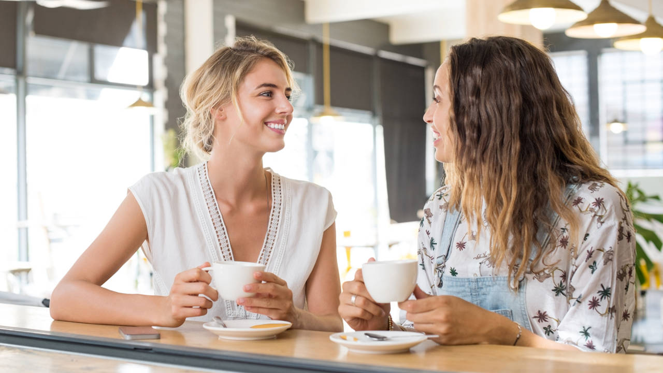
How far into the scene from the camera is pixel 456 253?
5.66 feet

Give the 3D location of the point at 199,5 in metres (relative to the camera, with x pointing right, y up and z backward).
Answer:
(-1.64, 2.24, -8.76)

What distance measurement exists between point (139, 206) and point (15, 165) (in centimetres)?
576

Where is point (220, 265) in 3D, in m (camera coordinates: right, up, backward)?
(-0.21, -0.15, -1.32)

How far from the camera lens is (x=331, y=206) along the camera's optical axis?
2.16 metres

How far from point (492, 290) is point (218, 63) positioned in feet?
3.46

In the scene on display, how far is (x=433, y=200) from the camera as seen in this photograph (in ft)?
6.19

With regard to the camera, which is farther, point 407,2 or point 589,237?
point 407,2

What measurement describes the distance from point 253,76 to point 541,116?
0.86 metres

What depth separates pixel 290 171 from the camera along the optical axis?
9.96 metres

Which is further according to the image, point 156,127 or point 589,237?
point 156,127

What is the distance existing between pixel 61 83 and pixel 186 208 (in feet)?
19.7

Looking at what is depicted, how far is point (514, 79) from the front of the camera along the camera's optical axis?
1.62 meters

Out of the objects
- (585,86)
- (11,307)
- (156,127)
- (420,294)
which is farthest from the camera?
(585,86)

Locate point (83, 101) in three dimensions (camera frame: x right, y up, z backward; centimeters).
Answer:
(-269, 92, -765)

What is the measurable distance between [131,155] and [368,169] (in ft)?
15.0

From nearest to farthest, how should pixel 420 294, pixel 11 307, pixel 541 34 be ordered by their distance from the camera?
pixel 420 294 → pixel 11 307 → pixel 541 34

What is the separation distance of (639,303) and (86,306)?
4.21 metres

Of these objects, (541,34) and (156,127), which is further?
(156,127)

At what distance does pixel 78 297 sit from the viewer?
1.63 meters

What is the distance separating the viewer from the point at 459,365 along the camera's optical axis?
1112 millimetres

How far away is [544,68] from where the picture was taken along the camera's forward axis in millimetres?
1623

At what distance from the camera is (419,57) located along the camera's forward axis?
12.7m
